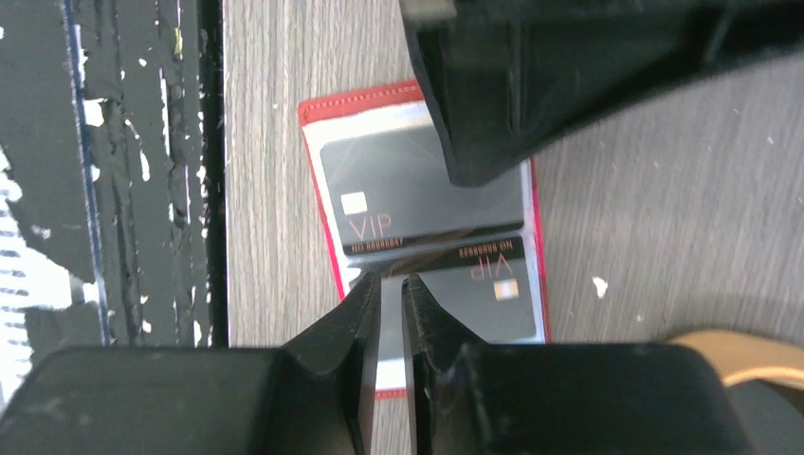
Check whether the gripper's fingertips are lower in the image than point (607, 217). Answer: Yes
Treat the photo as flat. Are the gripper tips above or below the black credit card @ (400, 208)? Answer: Below
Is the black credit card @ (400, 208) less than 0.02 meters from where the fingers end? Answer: No
